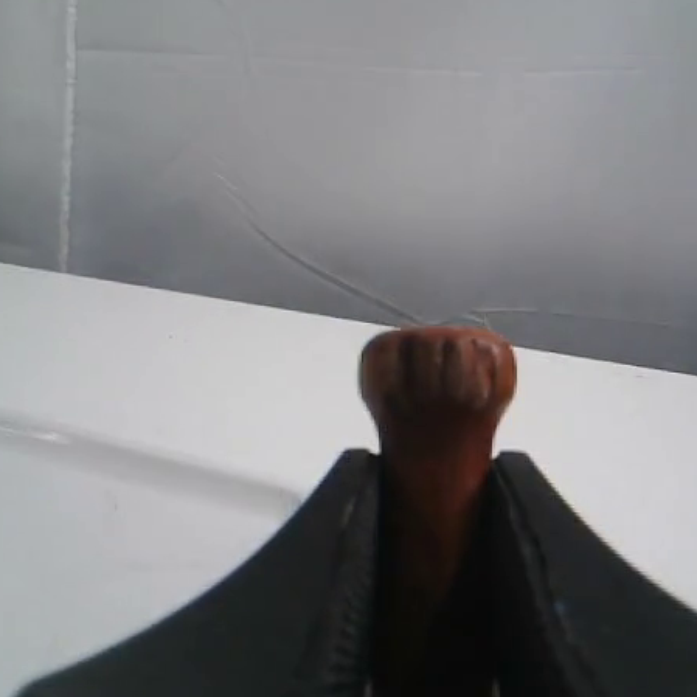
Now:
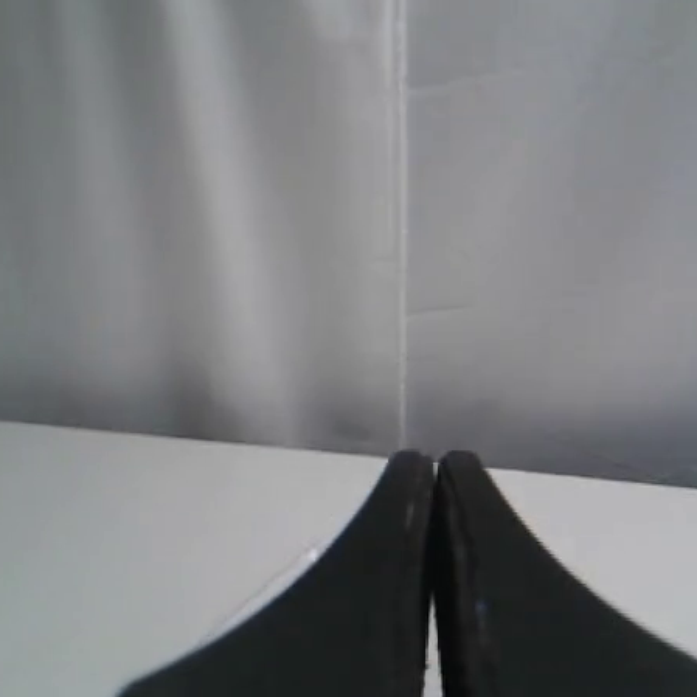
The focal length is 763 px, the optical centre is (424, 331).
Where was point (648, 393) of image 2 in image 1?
[426, 211]
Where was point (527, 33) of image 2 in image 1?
out of view
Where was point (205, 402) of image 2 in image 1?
out of view
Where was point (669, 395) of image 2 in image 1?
[454, 215]
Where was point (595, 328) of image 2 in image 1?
[369, 108]
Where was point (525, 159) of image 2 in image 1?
out of view
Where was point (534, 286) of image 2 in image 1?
[289, 28]
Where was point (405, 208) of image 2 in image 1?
out of view
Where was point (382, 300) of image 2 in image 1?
[38, 13]
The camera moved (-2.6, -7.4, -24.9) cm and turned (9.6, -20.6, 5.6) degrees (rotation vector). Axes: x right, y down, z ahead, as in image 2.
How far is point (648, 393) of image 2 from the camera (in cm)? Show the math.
Match in image 1: (426, 211)
Lens distortion: small
Without the rotation = (426, 211) rotated by (-9.6, 20.6, -5.6) degrees = (705, 324)
Shift in y = 324 - 393 = -69 px
Pixels from centre = 324 - 331 = -7 px
Depth = (focal length * move down - pixels from centre * move ahead) / shift = (763 * (-7.4) - (-7) * (-24.9)) / (-69) = (-5646.2 - 174.3) / (-69) = -5820.5 / (-69) = 84.4 cm
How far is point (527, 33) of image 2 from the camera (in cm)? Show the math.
Match in image 1: out of view, so can't triangulate
Estimated depth ≈ 75.5 cm
